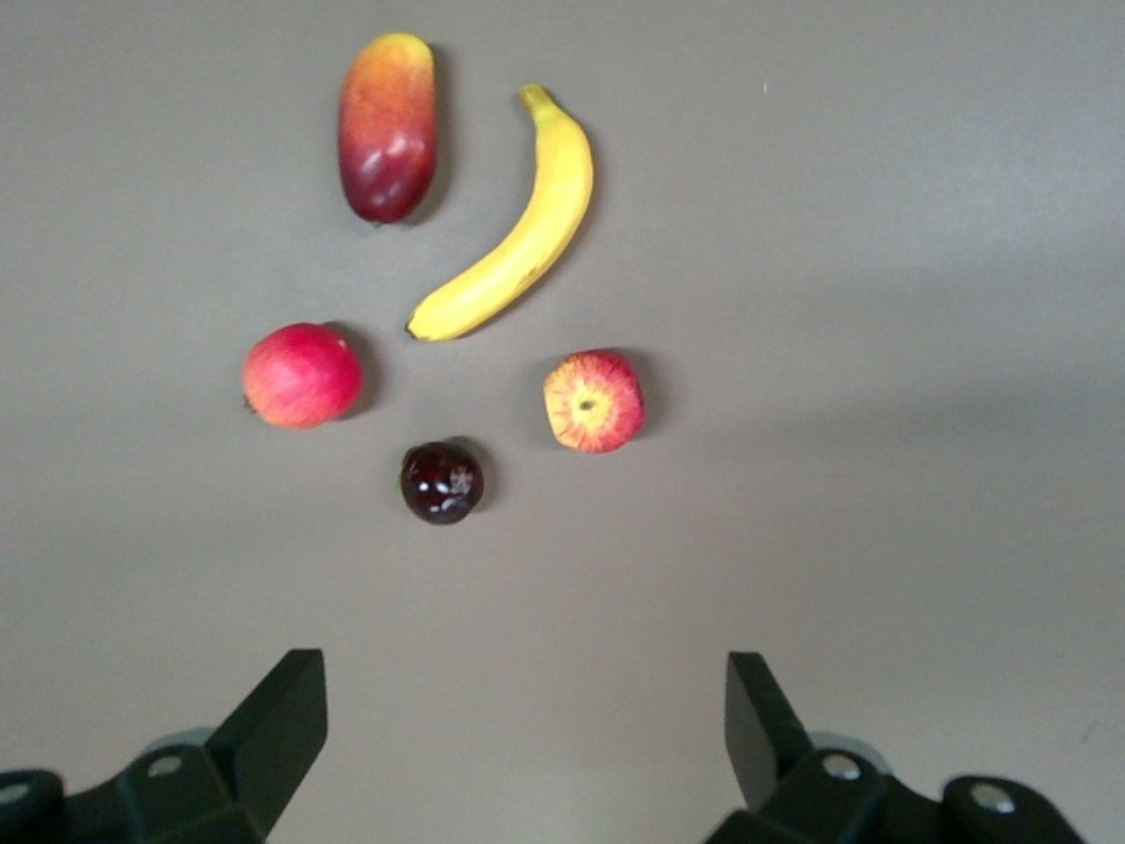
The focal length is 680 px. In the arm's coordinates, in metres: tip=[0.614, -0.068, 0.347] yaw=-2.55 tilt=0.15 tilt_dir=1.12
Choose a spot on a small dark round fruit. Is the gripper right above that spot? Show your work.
Small dark round fruit: pixel (440, 479)
Where the gripper would land: (611, 449)
Offset right in the picture ~ -0.122 m
Offset up in the picture ~ -0.024 m
Picture right, in the arm's axes = (cos(yaw), sin(yaw)) = (cos(-2.55), sin(-2.55)) = (-0.830, -0.558)
Picture up, in the arm's axes = (-sin(yaw), cos(yaw)) = (0.558, -0.830)
Move = offset right * picture right + offset up * picture up = -0.122 * (-0.830, -0.558) + (-0.024) * (0.558, -0.830) = (0.088, 0.088) m
Target = tip + move = (0.614, -0.068) + (0.088, 0.088) = (0.702, 0.020) m
Distance to move = sqrt(0.088**2 + 0.088**2) = 0.124 m
Lined up (within 0.02 m)? 0.124 >= 0.02, so no
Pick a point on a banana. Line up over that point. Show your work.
Banana: pixel (501, 276)
Where the gripper would land: (611, 449)
Offset right in the picture ~ -0.074 m
Offset up in the picture ~ 0.115 m
Picture right, in the arm's axes = (cos(yaw), sin(yaw)) = (cos(-2.55), sin(-2.55)) = (-0.830, -0.558)
Picture up, in the arm's axes = (-sin(yaw), cos(yaw)) = (0.558, -0.830)
Move = offset right * picture right + offset up * picture up = -0.074 * (-0.830, -0.558) + 0.115 * (0.558, -0.830) = (0.126, -0.054) m
Target = tip + move = (0.614, -0.068) + (0.126, -0.054) = (0.740, -0.122) m
Distance to move = sqrt(0.126**2 + (-0.054)**2) = 0.137 m
Lined up already (within 0.02 m)? 0.137 >= 0.02, so no
